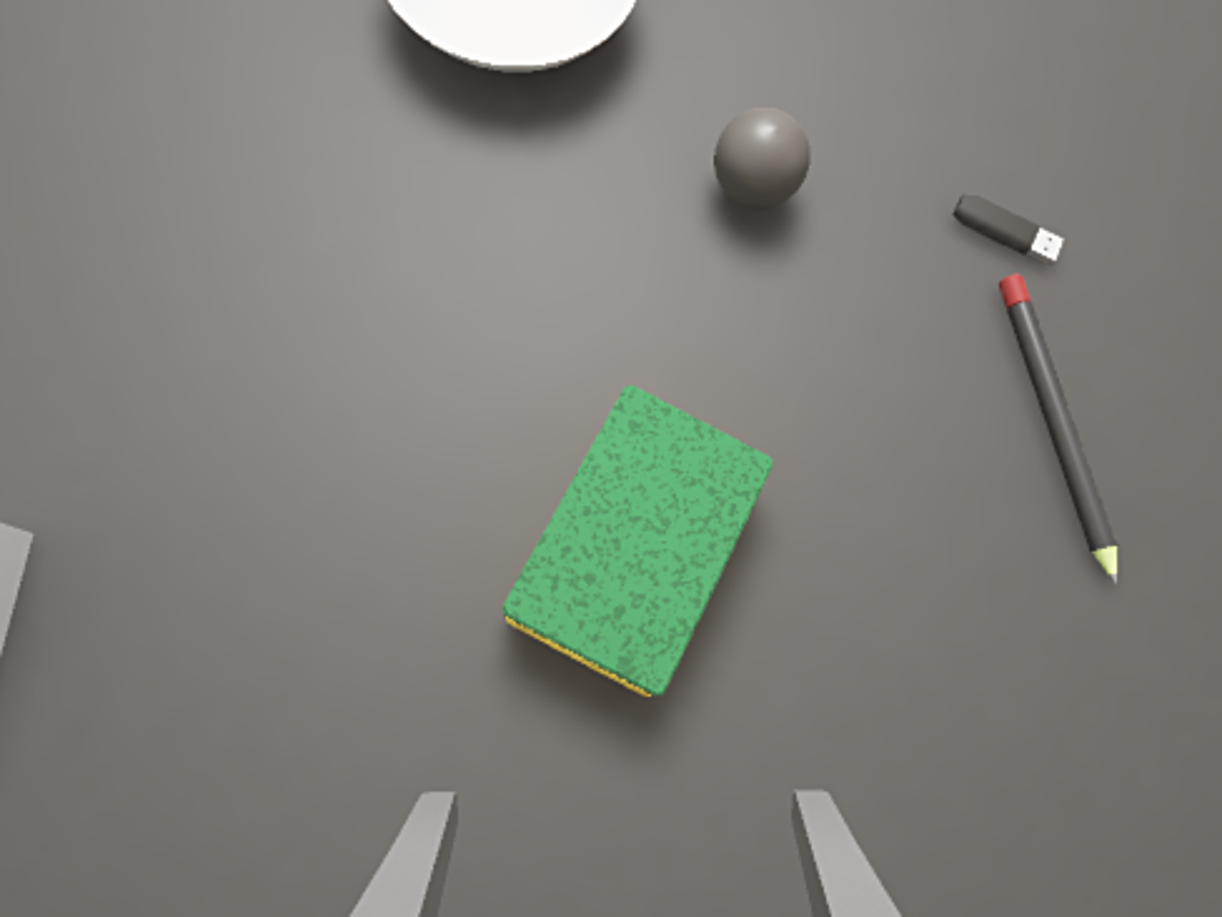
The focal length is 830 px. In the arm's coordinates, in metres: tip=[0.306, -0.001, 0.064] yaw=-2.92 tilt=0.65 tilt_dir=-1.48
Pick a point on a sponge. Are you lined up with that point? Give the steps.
Sponge: at (639, 542)
Going straight down, the gripper lands at: (584, 756)
Offset right in the image ≈ 0.016 m
Offset up in the image ≈ 0.071 m
Image right, in the arm's axes = (cos(yaw), sin(yaw)) = (cos(-2.92), sin(-2.92)) = (-0.976, -0.220)
Image up, in the arm's axes = (-sin(yaw), cos(yaw)) = (0.220, -0.976)
Move = offset right × image right + offset up × image up = 0.016 × (-0.976, -0.220) + 0.071 × (0.220, -0.976) = (0.000, -0.073) m
Goal = tip + move = (0.306, -0.001) + (0.000, -0.073) = (0.306, -0.074) m
Distance to move = √(0.000² + (-0.073)²) = 0.073 m
Lined up (within 0.02 m)? 0.073 ≥ 0.02, so no
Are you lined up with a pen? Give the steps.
Pen: at (1060, 424)
Going straight down, the gripper lands at: (584, 756)
Offset right in the image ≈ 0.194 m
Offset up in the image ≈ 0.128 m
Image right, in the arm's axes = (cos(yaw), sin(yaw)) = (cos(-2.92), sin(-2.92)) = (-0.976, -0.220)
Image up, in the arm's axes = (-sin(yaw), cos(yaw)) = (0.220, -0.976)
Move = offset right × image right + offset up × image up = 0.194 × (-0.976, -0.220) + 0.128 × (0.220, -0.976) = (-0.161, -0.168) m
Goal = tip + move = (0.306, -0.001) + (-0.161, -0.168) = (0.145, -0.169) m
Distance to move = √((-0.161)² + (-0.168)²) = 0.233 m
Lined up (within 0.02 m)? 0.233 ≥ 0.02, so no
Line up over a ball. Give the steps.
Ball: at (762, 159)
Going straight down, the gripper lands at: (584, 756)
Offset right in the image ≈ 0.065 m
Offset up in the image ≈ 0.225 m
Image right, in the arm's axes = (cos(yaw), sin(yaw)) = (cos(-2.92), sin(-2.92)) = (-0.976, -0.220)
Image up, in the arm's axes = (-sin(yaw), cos(yaw)) = (0.220, -0.976)
Move = offset right × image right + offset up × image up = 0.065 × (-0.976, -0.220) + 0.225 × (0.220, -0.976) = (-0.014, -0.234) m
Goal = tip + move = (0.306, -0.001) + (-0.014, -0.234) = (0.292, -0.235) m
Distance to move = √((-0.014)² + (-0.234)²) = 0.234 m
Lined up already (within 0.02 m)? 0.234 ≥ 0.02, so no
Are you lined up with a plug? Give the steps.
Plug: at (1007, 229)
Going straight down, the gripper lands at: (584, 756)
Offset right in the image ≈ 0.182 m
Offset up in the image ≈ 0.218 m
Image right, in the arm's axes = (cos(yaw), sin(yaw)) = (cos(-2.92), sin(-2.92)) = (-0.976, -0.220)
Image up, in the arm's axes = (-sin(yaw), cos(yaw)) = (0.220, -0.976)
Move = offset right × image right + offset up × image up = 0.182 × (-0.976, -0.220) + 0.218 × (0.220, -0.976) = (-0.130, -0.253) m
Goal = tip + move = (0.306, -0.001) + (-0.130, -0.253) = (0.176, -0.254) m
Distance to move = √((-0.130)² + (-0.253)²) = 0.284 m
Lined up (within 0.02 m)? 0.284 ≥ 0.02, so no
